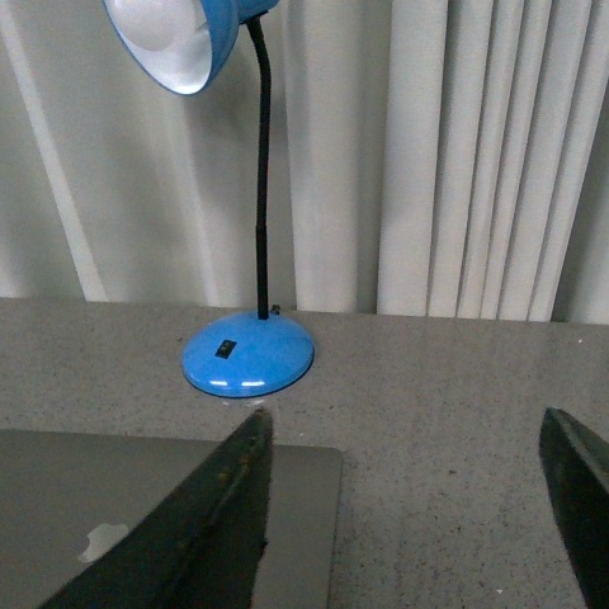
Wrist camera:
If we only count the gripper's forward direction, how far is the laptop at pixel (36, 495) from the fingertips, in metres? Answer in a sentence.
In the pointing direction, the distance still to close between the jaws and the laptop at pixel (36, 495) is 0.187m.

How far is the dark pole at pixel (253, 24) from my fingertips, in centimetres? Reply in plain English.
Straight-line range from the fingertips to the dark pole at pixel (253, 24): 41.7cm.

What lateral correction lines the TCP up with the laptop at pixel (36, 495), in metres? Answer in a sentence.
To line the gripper up with the laptop at pixel (36, 495), it needs to move 0.257m to the left.

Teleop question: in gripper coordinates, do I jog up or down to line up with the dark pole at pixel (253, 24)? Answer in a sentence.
In the tool frame, pointing straight at the dark pole at pixel (253, 24) requires the gripper to move up.

